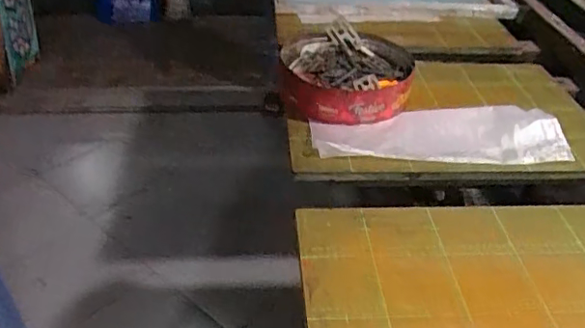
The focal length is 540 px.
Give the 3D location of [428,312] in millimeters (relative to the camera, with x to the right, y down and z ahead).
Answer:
(167, 182, 663)

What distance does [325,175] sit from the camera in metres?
0.88

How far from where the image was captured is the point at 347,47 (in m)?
1.15

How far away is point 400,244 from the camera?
76.2 centimetres

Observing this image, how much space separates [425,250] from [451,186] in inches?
7.61

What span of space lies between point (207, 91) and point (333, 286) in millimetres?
2238

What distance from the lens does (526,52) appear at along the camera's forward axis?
54.72 inches

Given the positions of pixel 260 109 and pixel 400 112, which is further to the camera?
pixel 260 109

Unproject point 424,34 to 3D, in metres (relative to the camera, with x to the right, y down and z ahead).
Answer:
(0.335, -0.330, 1.370)

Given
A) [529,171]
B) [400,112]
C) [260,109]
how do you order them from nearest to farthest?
[529,171]
[400,112]
[260,109]

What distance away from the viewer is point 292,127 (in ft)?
3.26

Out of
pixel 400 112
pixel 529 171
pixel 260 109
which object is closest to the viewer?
pixel 529 171

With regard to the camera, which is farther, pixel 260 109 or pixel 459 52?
pixel 260 109

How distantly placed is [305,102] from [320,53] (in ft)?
0.57

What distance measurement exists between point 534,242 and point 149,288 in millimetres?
1406

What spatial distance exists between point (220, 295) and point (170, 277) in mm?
196

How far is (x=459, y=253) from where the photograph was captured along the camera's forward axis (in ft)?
2.49

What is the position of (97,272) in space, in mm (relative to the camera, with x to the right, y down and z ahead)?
(-694, 385, 1912)

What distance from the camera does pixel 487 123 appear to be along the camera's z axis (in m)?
1.02

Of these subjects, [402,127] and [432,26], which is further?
[432,26]

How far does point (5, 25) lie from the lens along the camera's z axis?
240.3 cm

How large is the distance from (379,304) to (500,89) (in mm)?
661

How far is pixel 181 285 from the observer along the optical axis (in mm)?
1871
